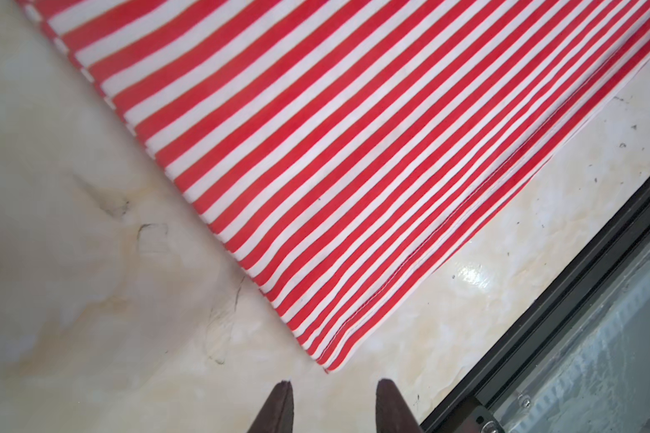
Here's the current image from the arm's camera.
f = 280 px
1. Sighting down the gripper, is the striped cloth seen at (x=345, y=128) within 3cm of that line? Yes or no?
no
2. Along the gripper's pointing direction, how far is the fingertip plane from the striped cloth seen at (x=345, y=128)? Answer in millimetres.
around 73mm
